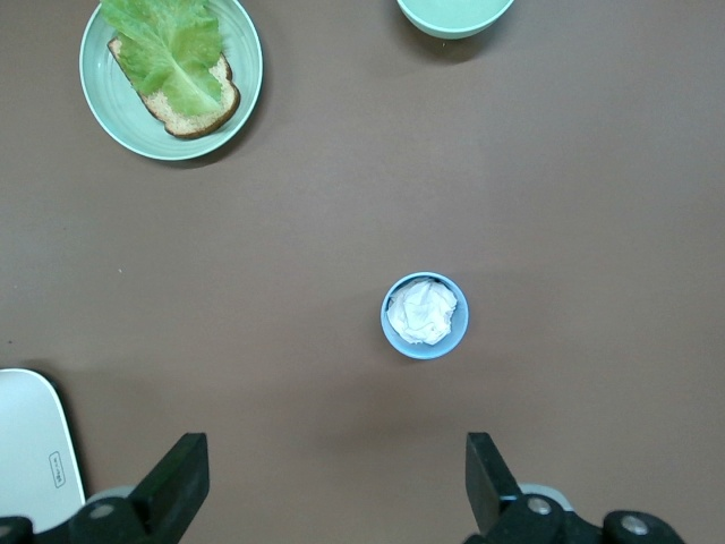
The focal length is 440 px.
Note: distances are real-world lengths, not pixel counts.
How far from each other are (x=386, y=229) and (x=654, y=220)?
0.973 feet

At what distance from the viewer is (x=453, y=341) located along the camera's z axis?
1.315 feet

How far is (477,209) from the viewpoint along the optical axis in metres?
0.490

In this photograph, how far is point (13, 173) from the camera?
50.7 centimetres

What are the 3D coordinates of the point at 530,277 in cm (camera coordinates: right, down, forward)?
(18.5, 0.0, 49.2)

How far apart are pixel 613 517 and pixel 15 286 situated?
63.0 cm

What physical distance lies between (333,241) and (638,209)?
34.1cm

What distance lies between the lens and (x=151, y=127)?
0.490 m

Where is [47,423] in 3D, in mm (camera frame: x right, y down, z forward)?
(-359, 165, 489)

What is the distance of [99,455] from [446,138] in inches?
21.78

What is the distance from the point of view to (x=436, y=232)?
49.3cm

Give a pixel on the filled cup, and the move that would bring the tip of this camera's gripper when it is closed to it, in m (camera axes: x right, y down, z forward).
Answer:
(424, 316), offset (0.067, -0.023, 0.267)

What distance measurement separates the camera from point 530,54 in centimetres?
47.8

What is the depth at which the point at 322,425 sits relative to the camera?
20.12 inches

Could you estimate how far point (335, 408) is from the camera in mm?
509
